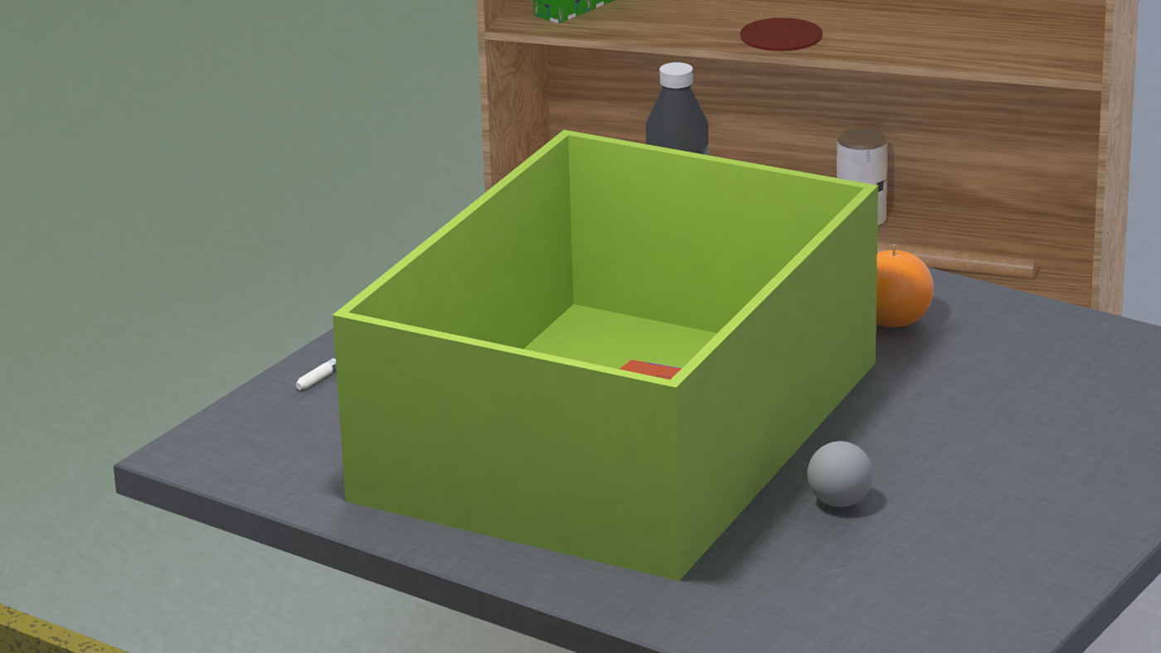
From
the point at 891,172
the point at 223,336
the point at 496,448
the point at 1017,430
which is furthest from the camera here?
the point at 223,336

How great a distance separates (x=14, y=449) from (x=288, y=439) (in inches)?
71.78

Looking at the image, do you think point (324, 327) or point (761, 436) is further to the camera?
point (324, 327)

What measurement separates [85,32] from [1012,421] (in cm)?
344.0

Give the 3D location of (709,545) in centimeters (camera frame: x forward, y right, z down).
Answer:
(255.5, 10.2, 17.3)

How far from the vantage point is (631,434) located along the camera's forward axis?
2473 millimetres

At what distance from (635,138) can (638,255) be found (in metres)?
1.539

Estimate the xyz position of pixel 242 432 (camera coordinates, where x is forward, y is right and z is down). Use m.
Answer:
(2.745, -0.286, 0.090)

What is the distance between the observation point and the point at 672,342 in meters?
2.866

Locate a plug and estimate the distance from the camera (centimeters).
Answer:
(316, 374), 281.6 centimeters

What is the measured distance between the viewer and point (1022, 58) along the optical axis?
3.987 meters

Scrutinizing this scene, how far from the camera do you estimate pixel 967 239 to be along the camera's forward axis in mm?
4251

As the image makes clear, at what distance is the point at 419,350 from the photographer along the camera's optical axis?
2.534 m

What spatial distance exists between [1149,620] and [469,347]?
5.657ft

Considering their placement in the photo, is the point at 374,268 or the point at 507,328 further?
the point at 374,268

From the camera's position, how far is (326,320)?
15.759ft

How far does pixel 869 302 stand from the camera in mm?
2785

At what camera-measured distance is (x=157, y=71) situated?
5.692m
